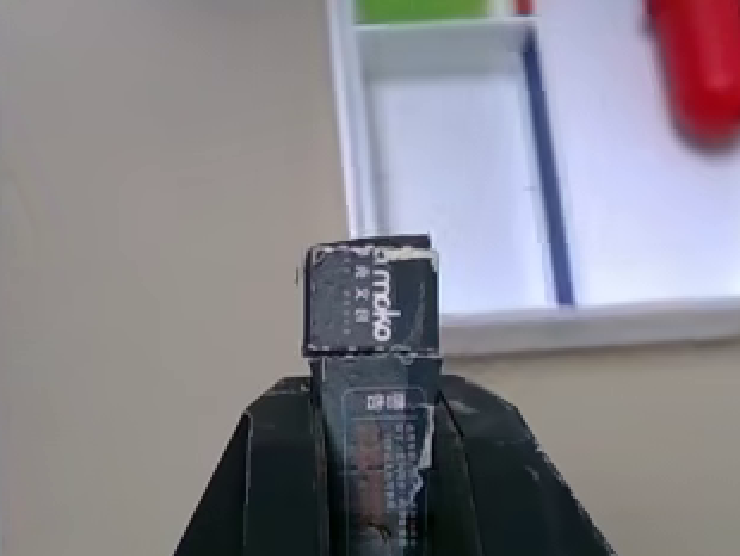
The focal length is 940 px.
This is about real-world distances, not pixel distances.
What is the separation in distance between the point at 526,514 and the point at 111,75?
0.139 meters

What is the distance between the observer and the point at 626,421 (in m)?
0.178

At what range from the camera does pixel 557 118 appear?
19.6cm

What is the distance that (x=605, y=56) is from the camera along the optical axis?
20.2 cm

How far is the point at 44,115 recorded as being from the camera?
190 mm

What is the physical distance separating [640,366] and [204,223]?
0.089 meters

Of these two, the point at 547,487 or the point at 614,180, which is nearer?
the point at 547,487

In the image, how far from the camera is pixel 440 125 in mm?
194

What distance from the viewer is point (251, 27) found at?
7.88 inches

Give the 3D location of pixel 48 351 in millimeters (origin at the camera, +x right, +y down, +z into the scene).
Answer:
(-61, 14, 173)

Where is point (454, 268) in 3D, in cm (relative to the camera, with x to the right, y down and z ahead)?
(1.6, -0.2, 18.3)

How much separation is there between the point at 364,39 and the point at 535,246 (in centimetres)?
5.4

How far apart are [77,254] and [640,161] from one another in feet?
0.370

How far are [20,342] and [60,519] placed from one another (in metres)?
0.035

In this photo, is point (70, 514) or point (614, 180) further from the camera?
point (614, 180)

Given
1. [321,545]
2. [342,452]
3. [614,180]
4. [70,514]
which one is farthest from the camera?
[614,180]

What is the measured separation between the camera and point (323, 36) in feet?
0.660

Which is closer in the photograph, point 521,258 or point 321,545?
point 321,545

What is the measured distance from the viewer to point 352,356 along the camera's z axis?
10.9 cm

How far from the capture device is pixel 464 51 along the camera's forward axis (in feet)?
0.647

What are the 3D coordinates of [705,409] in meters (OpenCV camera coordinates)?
(0.063, 0.025, 0.180)

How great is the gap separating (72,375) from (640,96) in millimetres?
126

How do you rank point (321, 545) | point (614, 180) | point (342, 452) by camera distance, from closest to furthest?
point (321, 545) < point (342, 452) < point (614, 180)
